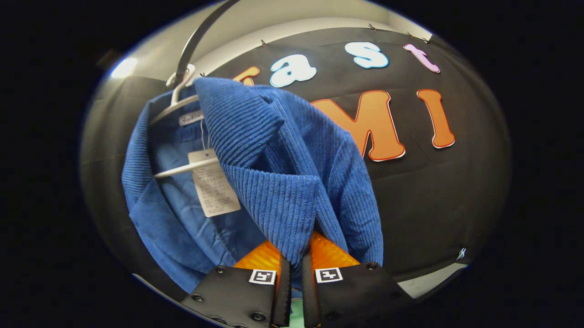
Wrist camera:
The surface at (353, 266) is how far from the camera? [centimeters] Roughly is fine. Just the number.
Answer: 6
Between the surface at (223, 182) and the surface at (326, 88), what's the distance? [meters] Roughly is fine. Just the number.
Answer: 0.55
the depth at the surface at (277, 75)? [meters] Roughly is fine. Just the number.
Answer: 0.57
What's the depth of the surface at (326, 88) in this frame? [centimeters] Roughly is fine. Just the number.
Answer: 50
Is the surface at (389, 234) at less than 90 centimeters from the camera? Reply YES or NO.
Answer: YES.
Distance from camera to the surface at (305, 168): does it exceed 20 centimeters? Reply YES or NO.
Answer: NO.
